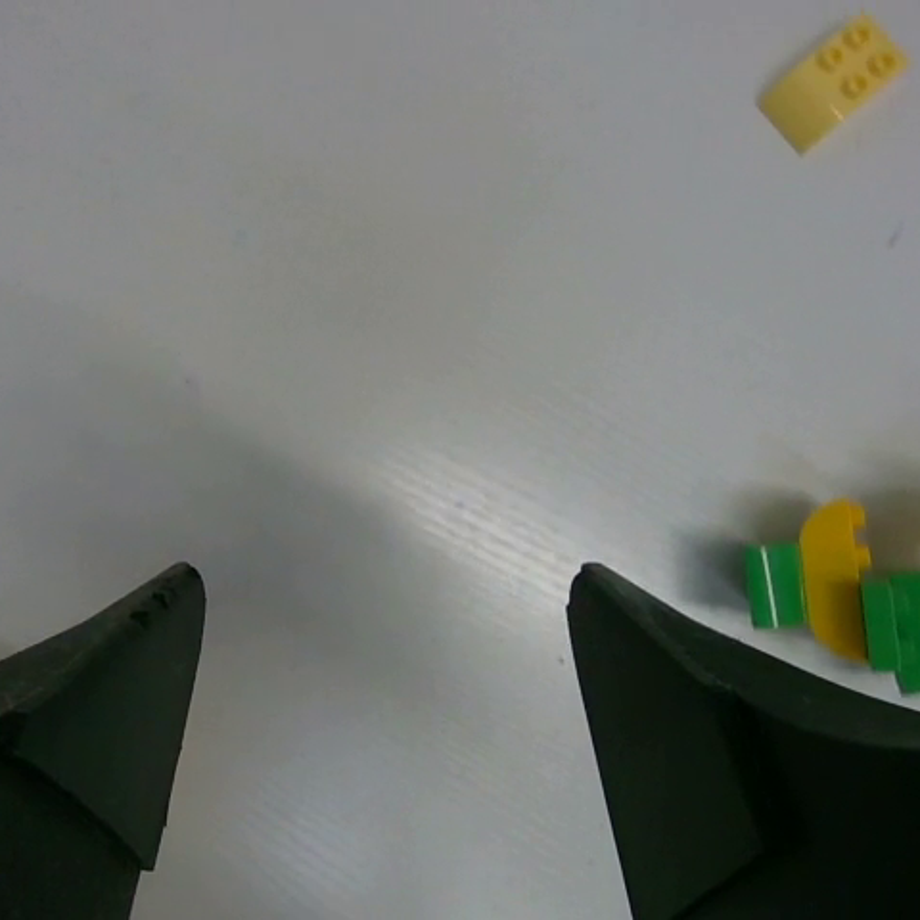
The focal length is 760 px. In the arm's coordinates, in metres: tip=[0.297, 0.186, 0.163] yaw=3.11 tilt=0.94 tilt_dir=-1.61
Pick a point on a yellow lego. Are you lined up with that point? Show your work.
Yellow lego: at (859, 58)
Spot straight below the gripper: (384, 561)
Error right in the image: about 0.216 m
Error up in the image: about 0.224 m
Image right, in the arm's axes = (cos(yaw), sin(yaw)) = (cos(3.11), sin(3.11)) = (-1.000, 0.032)
Image up, in the arm's axes = (-sin(yaw), cos(yaw)) = (-0.032, -1.000)
Move = error right * image right + error up * image up = 0.216 * (-1.000, 0.032) + 0.224 * (-0.032, -1.000) = (-0.223, -0.217) m
Goal = tip + move = (0.297, 0.186) + (-0.223, -0.217) = (0.074, -0.031) m
Distance to move = sqrt((-0.223)^2 + (-0.217)^2) = 0.311 m
Lined up (within 0.02 m)? 0.311 >= 0.02, so no
